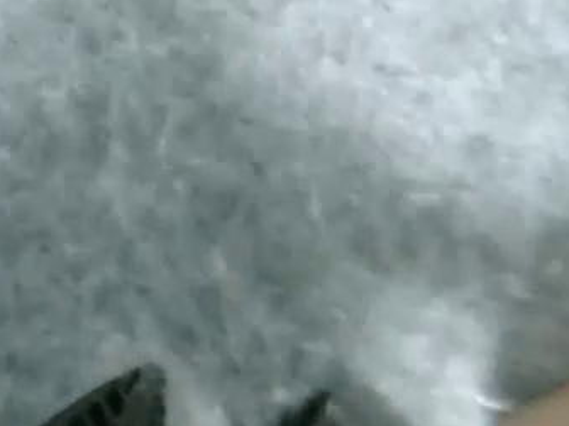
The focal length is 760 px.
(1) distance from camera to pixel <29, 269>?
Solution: 13.4 cm.
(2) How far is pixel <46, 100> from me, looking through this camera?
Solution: 14.1 cm.
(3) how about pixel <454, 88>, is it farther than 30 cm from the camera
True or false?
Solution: False.
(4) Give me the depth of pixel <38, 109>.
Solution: 14.0 cm.
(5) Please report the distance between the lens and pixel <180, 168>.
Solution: 14.6 cm.
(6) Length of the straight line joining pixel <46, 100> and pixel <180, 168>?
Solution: 2.8 cm.
